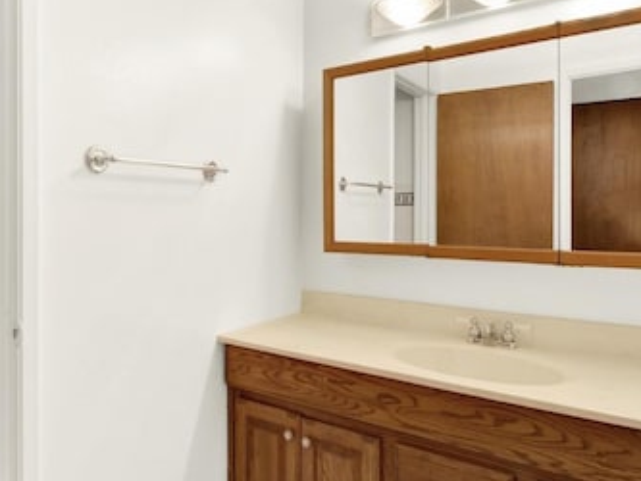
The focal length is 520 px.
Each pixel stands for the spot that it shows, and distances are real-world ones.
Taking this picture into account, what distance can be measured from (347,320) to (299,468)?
0.65 metres

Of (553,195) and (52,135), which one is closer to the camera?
(52,135)

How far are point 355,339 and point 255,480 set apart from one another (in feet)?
2.03

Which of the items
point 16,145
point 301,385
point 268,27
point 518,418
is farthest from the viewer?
point 268,27

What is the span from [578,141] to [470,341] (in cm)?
74

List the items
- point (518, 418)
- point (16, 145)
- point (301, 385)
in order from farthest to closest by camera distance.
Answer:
point (301, 385), point (518, 418), point (16, 145)

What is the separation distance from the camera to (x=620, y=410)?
1.30 m

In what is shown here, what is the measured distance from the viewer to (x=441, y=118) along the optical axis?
1.95 m

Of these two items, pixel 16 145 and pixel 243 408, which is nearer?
pixel 16 145

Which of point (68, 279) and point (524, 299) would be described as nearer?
point (68, 279)

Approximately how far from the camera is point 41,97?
3.90ft

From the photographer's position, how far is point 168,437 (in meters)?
1.65

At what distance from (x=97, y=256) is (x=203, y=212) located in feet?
1.53

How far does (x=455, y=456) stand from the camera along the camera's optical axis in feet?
4.91

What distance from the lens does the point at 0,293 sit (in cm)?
121

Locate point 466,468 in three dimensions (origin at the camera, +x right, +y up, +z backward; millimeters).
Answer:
(374, -606, -1482)

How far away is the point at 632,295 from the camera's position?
177 centimetres

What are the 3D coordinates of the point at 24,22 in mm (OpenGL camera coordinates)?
(-724, 533, -1139)

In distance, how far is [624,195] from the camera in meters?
1.68

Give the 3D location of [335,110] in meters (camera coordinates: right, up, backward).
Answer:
(0.05, 0.53, -2.10)

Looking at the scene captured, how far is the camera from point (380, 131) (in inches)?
80.5

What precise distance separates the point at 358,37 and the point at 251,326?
1273mm

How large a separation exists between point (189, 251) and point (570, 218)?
1216 mm
